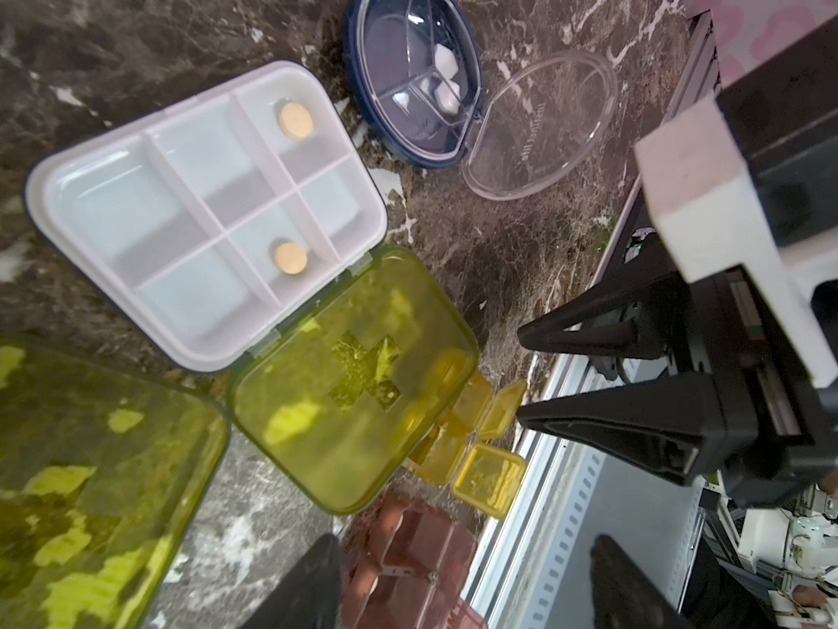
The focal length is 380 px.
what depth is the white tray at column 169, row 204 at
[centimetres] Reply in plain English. From where the picture was taken, the white tray at column 169, row 204 is about 11.2 cm away.
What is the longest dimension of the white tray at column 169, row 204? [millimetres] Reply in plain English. Taking its longest dimension, the white tray at column 169, row 204 measures about 94 mm.
